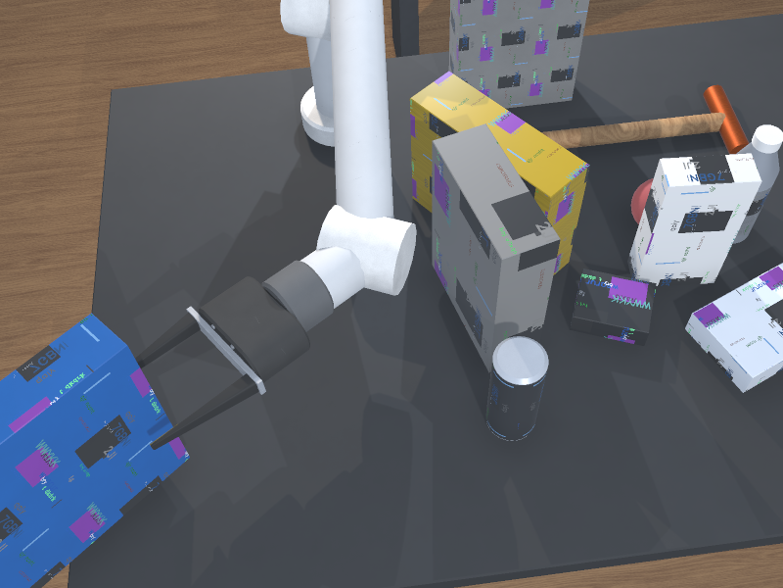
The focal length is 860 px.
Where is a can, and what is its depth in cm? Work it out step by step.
Position in the image: (516, 387)
Endpoints: (489, 385), (541, 391)
Size in pixels = √((541 − 489)² + (391 − 385)²) = 52 px
Physical size ≈ 5.1 cm
Depth = focal length × physical size ÷ size in pixels = 860 × 5.1 ÷ 52 = 84.3 cm
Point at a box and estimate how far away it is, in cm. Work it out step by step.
Position in the image: (692, 218)
Endpoints: (646, 201), (738, 230)
Size in pixels = √((738 − 646)² + (230 − 201)²) = 96 px
Physical size ≈ 10.6 cm
Depth = focal length × physical size ÷ size in pixels = 860 × 10.6 ÷ 96 = 95.0 cm
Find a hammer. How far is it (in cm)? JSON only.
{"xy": [664, 127], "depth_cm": 113.3}
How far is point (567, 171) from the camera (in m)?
0.899
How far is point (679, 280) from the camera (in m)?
1.014
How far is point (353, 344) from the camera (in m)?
0.994
